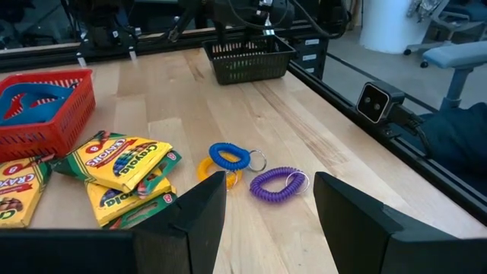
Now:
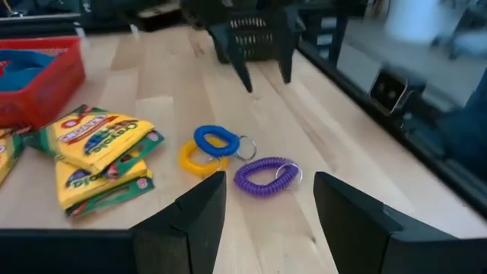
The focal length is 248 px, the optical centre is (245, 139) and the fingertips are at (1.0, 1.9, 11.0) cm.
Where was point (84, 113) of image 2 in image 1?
[104, 138]
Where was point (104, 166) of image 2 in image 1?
[134, 185]
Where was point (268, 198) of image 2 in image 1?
[281, 203]
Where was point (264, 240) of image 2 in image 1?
[283, 238]
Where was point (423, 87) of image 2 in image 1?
[403, 99]
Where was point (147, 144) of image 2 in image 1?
[167, 163]
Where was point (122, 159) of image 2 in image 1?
[148, 178]
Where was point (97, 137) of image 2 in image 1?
[122, 159]
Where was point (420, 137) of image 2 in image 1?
[404, 142]
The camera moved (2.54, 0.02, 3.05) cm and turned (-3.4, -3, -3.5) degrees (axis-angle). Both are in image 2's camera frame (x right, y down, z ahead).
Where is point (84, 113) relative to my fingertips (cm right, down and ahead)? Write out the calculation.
Same point in image 1: (104, 138)
Lens distortion: small
With the camera's turn undone = (104, 138) rotated by (3.4, 3, 3.5) degrees = (121, 115)
Parallax in x = 121 − 84 = 37 px
Pixels from centre = 121 − 245 = -124 px
Depth = (focal length × move right − pixels from centre × move ahead) ÷ parallax = (248 × 2.54 − (-124) × 3.05) ÷ 37 = (629.92 − (-378.2)) ÷ 37 = 1008.12 ÷ 37 = 27.2 cm
Right of the camera ≈ -17.9 cm
Down from the camera ≈ -2.9 cm
From the fingertips = (right, down, depth) − fingertips = (-17.9, -2.9, 27.2) − (1.0, 1.9, 11.0) = (-18.9, -4.8, 16.2) cm
Is that point where the fingertips would close? no
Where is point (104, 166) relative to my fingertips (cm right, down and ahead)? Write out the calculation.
Same point in image 1: (134, 185)
Lens distortion: small
With the camera's turn undone = (134, 185) rotated by (3.4, 3, 3.5) degrees = (148, 163)
Parallax in x = 148 − 104 = 44 px
Pixels from centre = 148 − 245 = -97 px
Depth = (focal length × move right − pixels from centre × move ahead) ÷ parallax = (248 × 2.54 − (-97) × 3.05) ÷ 44 = (629.92 − (-295.85)) ÷ 44 = 925.77 ÷ 44 = 21.0 cm
Right of the camera ≈ -12.1 cm
Down from the camera ≈ 2.3 cm
From the fingertips = (right, down, depth) − fingertips = (-12.1, 2.3, 21.0) − (1.0, 1.9, 11.0) = (-13.1, 0.4, 10.0) cm
Is that point where the fingertips would close? no
